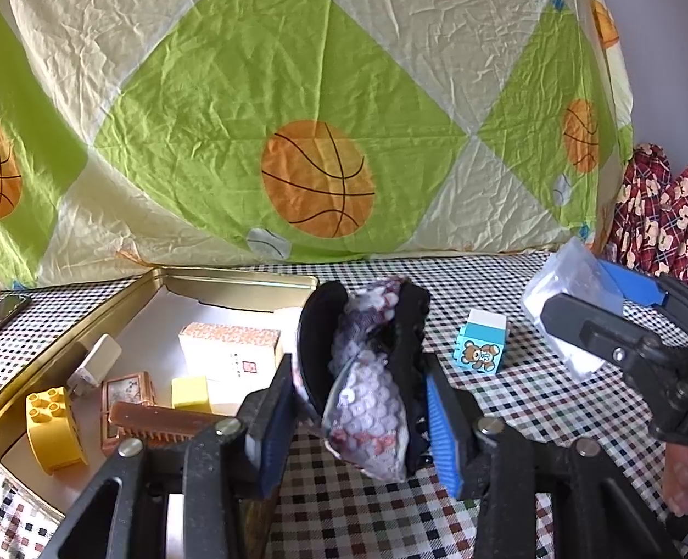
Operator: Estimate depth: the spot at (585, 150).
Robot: approximately 20.7 in
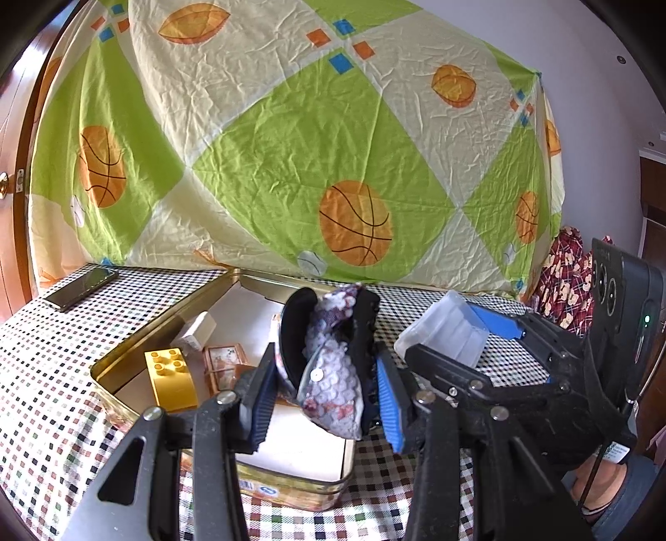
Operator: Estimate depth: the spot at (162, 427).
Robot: approximately 2.3 in
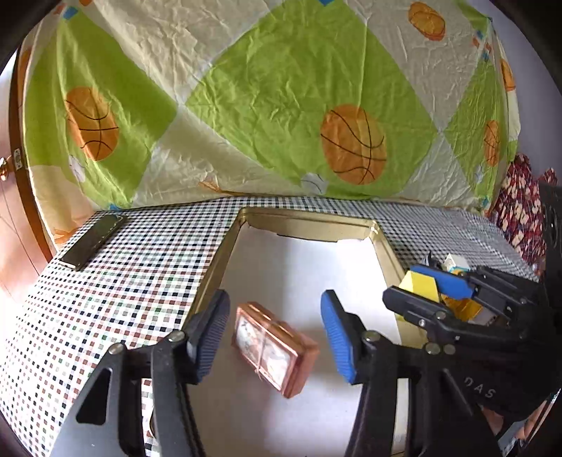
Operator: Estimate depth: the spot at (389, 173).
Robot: approximately 15.7 in
